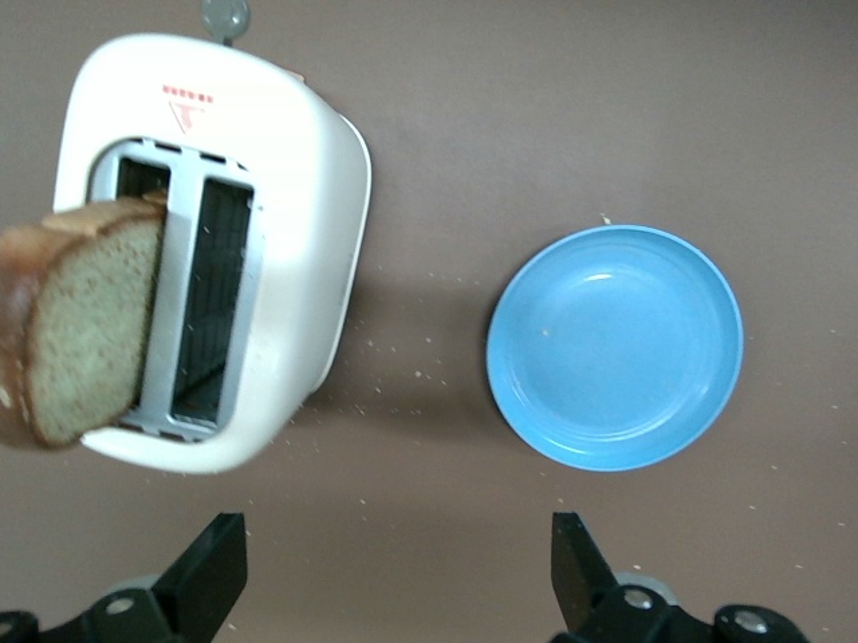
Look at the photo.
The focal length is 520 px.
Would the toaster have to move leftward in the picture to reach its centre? no
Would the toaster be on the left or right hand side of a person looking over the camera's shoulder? left
